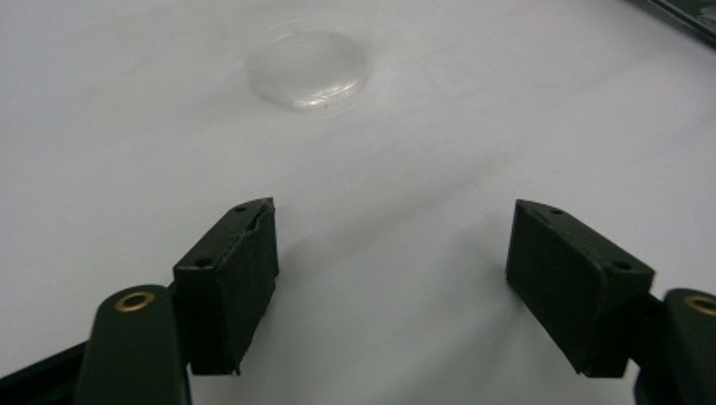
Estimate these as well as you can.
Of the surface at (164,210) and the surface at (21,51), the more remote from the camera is the surface at (21,51).
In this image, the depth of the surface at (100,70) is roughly 6.0 inches.
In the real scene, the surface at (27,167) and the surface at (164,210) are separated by 2.2 inches, point to point.
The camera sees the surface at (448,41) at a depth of 6.4 inches.
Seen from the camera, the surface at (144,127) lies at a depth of 5.4 inches.
